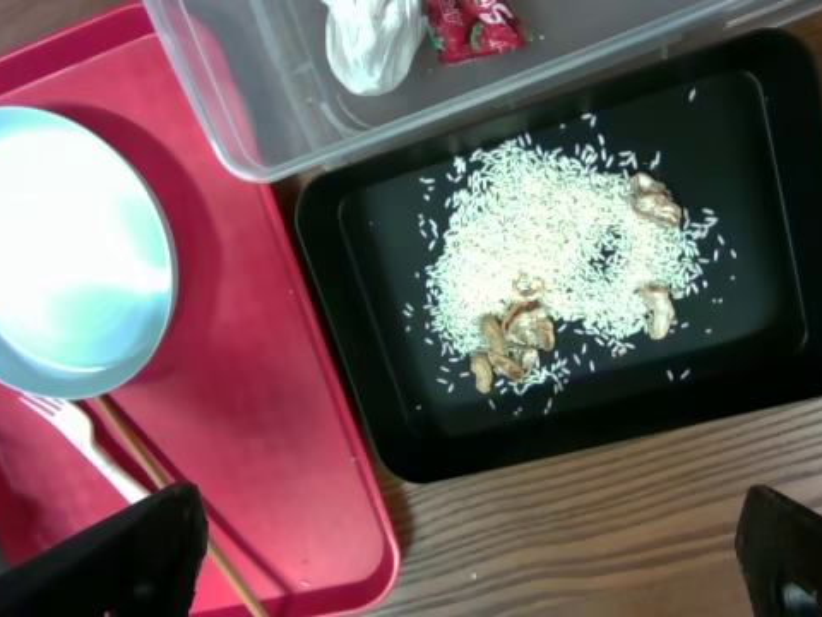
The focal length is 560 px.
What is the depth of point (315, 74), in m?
0.32
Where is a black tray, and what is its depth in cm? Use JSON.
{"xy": [721, 108], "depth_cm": 29.8}
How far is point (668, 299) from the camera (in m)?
0.32
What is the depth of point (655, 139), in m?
0.30
